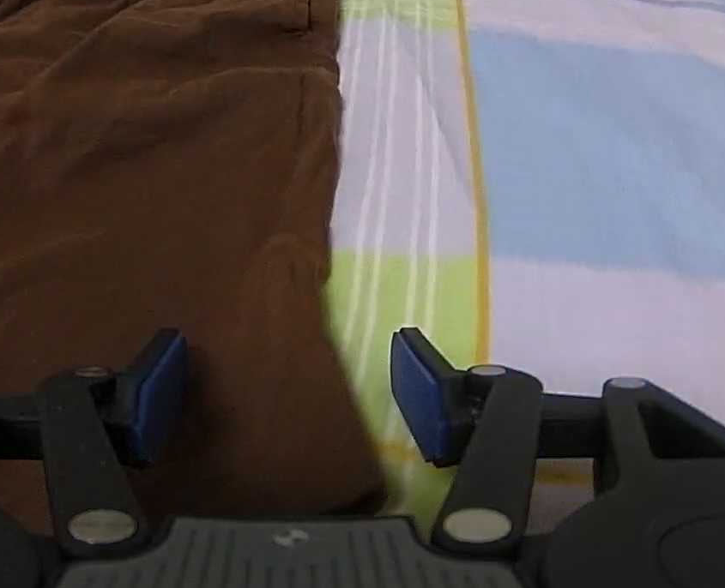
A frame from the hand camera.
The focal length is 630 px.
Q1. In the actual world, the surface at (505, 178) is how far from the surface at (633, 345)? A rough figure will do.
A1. About 0.08 m

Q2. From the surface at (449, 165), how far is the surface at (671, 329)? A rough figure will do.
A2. About 0.11 m

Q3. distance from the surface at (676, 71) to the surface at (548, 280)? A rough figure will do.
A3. About 0.15 m

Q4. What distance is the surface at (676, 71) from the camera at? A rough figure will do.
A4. About 0.28 m

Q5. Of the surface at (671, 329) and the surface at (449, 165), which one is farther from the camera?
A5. The surface at (449, 165)

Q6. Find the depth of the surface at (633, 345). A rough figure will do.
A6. About 0.19 m

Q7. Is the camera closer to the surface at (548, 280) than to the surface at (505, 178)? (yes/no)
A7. Yes

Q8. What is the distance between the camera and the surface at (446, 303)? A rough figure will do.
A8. About 0.21 m

